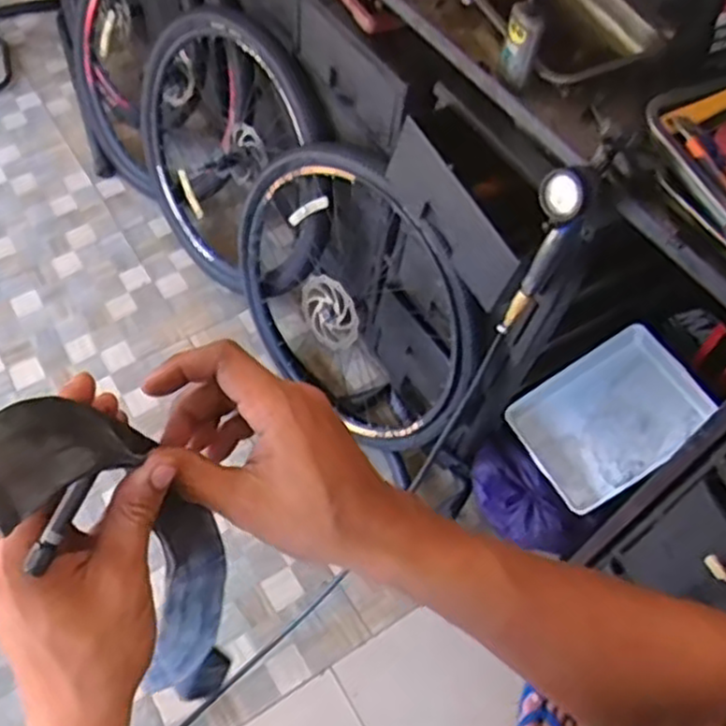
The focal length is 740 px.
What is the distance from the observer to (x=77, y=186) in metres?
1.987

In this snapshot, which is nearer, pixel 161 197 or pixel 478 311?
pixel 478 311

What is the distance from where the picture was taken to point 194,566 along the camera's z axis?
497 millimetres

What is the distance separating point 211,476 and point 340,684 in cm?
115.1

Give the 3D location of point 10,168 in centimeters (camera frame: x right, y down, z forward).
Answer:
(-100.0, -55.1, 201.3)

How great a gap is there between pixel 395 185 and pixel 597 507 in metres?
0.746

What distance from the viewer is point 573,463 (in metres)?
1.485

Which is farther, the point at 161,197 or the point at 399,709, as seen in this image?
the point at 161,197

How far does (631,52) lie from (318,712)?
3.985 ft

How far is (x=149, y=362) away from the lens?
5.653ft

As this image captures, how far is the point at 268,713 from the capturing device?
1.361 metres

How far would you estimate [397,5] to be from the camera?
1.067 m

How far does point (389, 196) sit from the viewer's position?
1.255m

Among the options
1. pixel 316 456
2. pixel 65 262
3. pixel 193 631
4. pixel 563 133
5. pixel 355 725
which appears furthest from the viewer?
pixel 65 262

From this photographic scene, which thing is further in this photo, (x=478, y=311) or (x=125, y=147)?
(x=125, y=147)

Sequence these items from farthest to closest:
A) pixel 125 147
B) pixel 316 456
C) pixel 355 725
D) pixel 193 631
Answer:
pixel 125 147 > pixel 355 725 > pixel 193 631 > pixel 316 456

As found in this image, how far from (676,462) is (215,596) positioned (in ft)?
2.580

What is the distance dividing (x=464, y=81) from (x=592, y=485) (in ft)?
2.687

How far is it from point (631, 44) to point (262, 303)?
37.33 inches

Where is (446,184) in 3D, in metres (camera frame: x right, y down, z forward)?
(0.121, -0.259, 1.061)

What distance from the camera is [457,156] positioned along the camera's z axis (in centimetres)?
117.9

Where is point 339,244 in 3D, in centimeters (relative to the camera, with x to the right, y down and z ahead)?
(-5.1, -25.1, 154.7)

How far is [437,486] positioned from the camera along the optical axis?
1.605 metres
